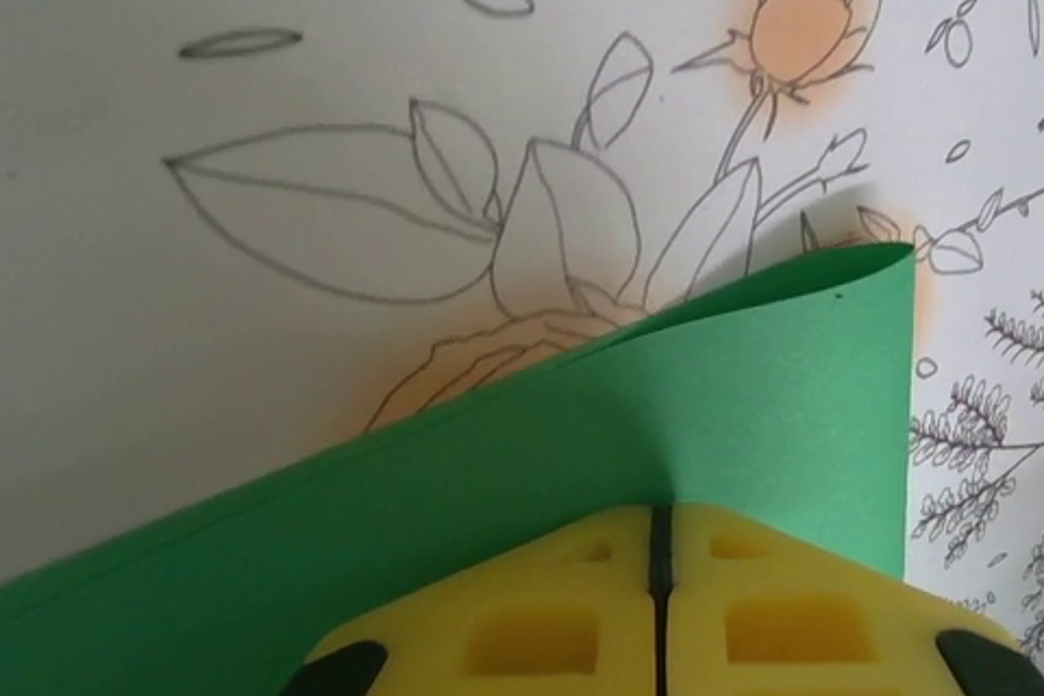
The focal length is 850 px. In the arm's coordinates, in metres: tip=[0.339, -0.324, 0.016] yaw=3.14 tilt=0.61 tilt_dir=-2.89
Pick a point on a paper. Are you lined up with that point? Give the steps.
Paper: at (594, 451)
Spot straight below the gripper: (653, 537)
Offset right in the picture ≈ -0.008 m
Offset up in the picture ≈ 0.015 m
Picture right, in the arm's axes = (cos(yaw), sin(yaw)) = (cos(3.14), sin(3.14)) = (-1.000, 0.002)
Picture up, in the arm's axes = (-sin(yaw), cos(yaw)) = (-0.002, -1.000)
Move = offset right × picture right + offset up × picture up = -0.008 × (-1.000, 0.002) + 0.015 × (-0.002, -1.000) = (0.008, -0.015) m
Goal = tip + move = (0.339, -0.324) + (0.008, -0.015) = (0.347, -0.339) m
Distance to move = √(0.008² + (-0.015)²) = 0.017 m
Lined up (within 0.02 m)? 0.017 < 0.02, so yes
